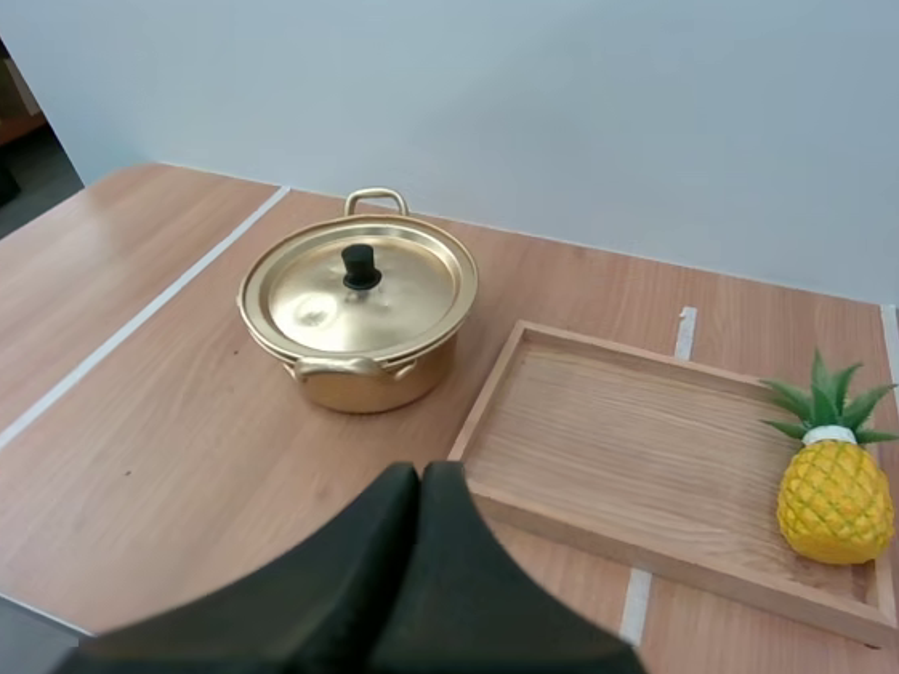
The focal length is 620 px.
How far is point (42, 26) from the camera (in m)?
0.665
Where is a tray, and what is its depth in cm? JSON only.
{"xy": [633, 457], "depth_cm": 41.8}
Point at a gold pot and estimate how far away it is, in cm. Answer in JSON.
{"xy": [362, 298], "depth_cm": 43.6}
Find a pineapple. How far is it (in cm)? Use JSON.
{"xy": [835, 513], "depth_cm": 32.7}
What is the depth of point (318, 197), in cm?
68.2
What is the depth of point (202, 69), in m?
0.632
